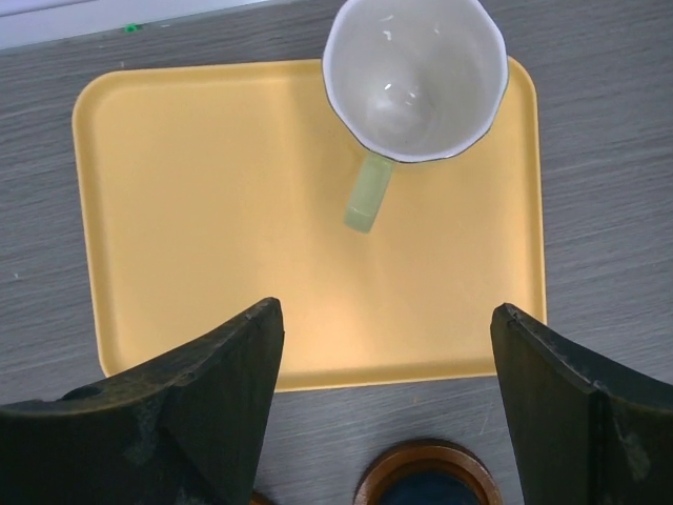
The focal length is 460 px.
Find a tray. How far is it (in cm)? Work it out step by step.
Location: (218, 210)
Endpoints: (86, 238), (542, 210)
Apparent size = √((542 - 86)² + (238 - 210)²) = 457 px
True size ≈ 31.3 cm
Depth = focal length × true size / apparent size = 460 × 31.3 / 457 = 31.5 cm
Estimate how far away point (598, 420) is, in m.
0.07
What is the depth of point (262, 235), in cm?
31.2
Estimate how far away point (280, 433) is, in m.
0.33
